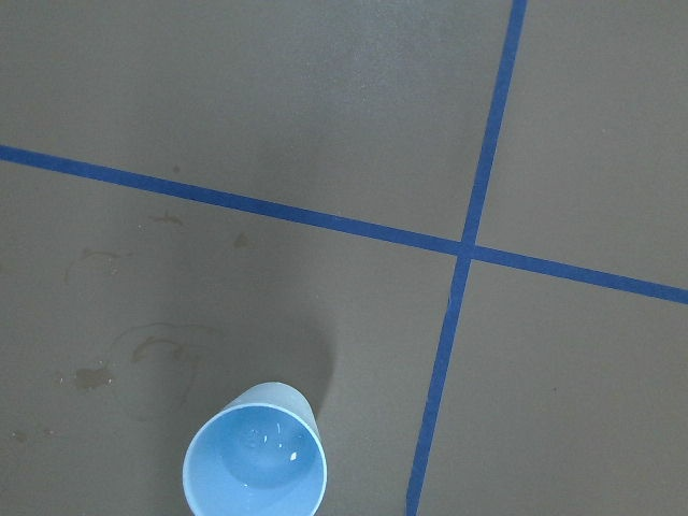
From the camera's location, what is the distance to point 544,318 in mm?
352

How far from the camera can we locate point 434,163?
0.347 meters

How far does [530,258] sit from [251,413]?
222 millimetres

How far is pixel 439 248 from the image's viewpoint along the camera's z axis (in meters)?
0.349

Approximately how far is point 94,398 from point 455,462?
0.842 feet

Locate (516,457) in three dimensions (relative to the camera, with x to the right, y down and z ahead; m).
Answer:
(0.123, 0.144, 0.354)

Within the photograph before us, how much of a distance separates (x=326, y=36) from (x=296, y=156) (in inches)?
3.37

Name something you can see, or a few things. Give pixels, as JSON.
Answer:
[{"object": "water", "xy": [275, 444]}]

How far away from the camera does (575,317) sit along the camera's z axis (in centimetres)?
35.3

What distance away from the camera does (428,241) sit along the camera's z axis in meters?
0.348

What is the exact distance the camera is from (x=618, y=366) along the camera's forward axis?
35.5 centimetres

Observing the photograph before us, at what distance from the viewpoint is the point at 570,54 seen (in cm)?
34.9

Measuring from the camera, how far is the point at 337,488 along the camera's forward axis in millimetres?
350

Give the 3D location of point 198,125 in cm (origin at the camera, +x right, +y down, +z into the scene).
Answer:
(-10.0, -9.0, 34.1)

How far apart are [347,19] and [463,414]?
28.8 centimetres
